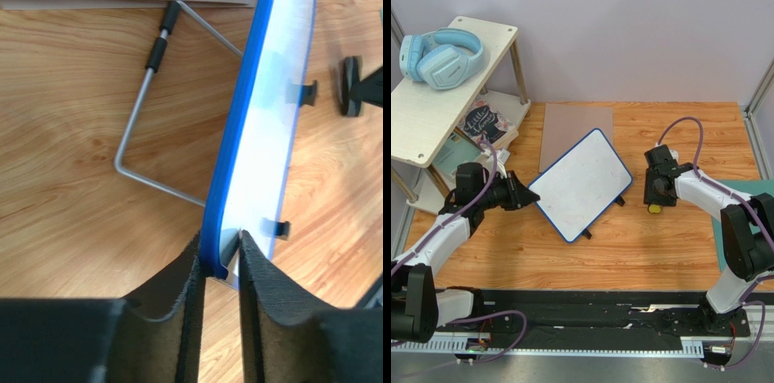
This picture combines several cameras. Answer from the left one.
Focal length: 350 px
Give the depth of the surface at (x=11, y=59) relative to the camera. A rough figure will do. 22 centimetres
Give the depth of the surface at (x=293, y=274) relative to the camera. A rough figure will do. 35 centimetres
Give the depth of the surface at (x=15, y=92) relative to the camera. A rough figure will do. 22 centimetres
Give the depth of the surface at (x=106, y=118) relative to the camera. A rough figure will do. 25 centimetres
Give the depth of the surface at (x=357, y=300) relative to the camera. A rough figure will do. 42 centimetres
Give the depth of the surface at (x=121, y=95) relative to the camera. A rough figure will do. 26 centimetres
